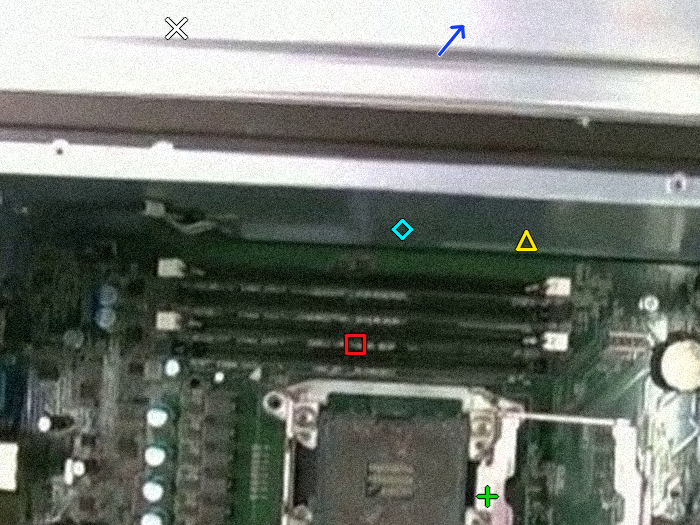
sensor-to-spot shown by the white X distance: 14.9 inches
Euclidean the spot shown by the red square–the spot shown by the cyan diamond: 2.3 inches
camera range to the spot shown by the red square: 13.2 inches
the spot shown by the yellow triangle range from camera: 12.1 inches
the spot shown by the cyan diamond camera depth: 11.9 inches
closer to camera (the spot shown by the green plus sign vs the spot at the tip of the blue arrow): the spot shown by the green plus sign
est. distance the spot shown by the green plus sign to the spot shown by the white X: 9.3 inches
